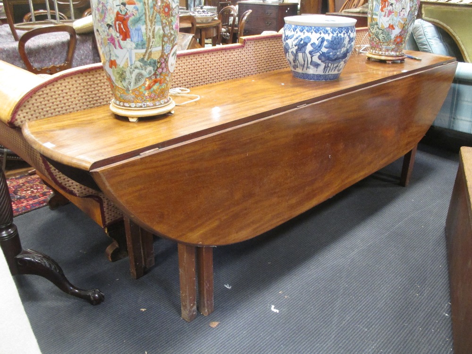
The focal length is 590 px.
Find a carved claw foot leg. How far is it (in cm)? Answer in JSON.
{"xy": [53, 275], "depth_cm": 257.1}
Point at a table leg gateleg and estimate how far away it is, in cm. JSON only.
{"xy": [187, 281], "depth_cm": 249.0}
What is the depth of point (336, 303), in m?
2.698
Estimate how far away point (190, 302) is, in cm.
254.7
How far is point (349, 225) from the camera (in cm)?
328.7
